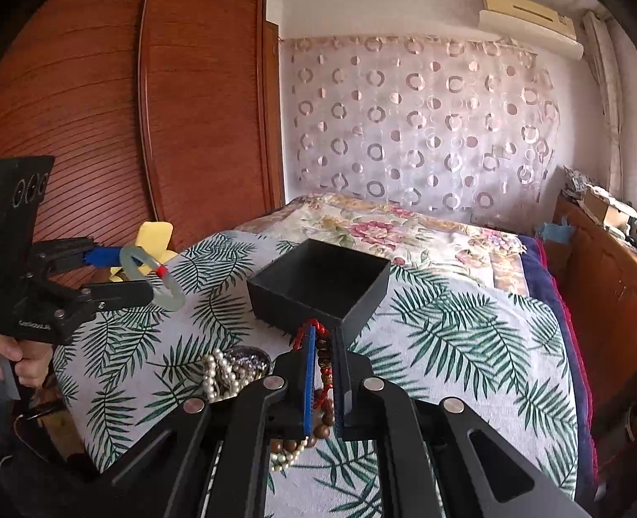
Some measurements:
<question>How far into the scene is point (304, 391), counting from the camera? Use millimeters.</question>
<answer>76mm</answer>
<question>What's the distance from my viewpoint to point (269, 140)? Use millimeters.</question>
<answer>1333mm</answer>
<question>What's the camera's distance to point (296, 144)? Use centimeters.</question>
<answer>221.6cm</answer>
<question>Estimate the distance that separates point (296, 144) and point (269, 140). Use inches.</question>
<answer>38.1in</answer>
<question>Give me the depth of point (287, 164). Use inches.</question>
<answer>92.4in</answer>
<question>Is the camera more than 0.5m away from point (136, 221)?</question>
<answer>yes</answer>
